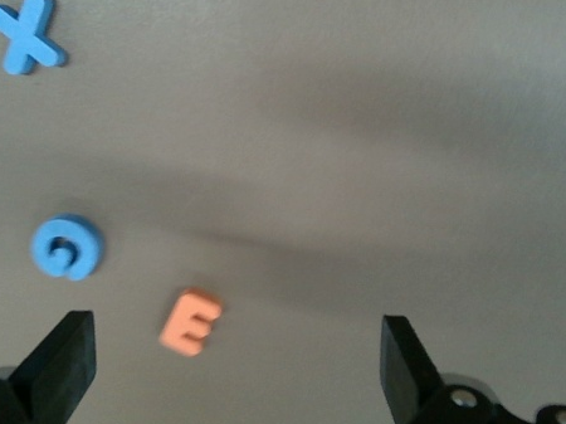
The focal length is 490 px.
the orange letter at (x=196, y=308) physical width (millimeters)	21
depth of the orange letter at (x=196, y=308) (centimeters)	24
